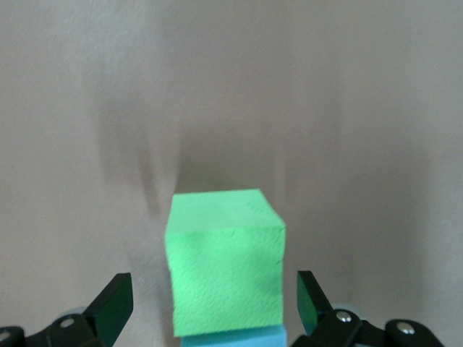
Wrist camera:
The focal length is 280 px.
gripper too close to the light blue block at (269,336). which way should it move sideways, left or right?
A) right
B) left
B

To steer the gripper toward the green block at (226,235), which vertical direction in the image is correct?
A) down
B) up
B

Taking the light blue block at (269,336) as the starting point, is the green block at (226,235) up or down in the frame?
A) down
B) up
B

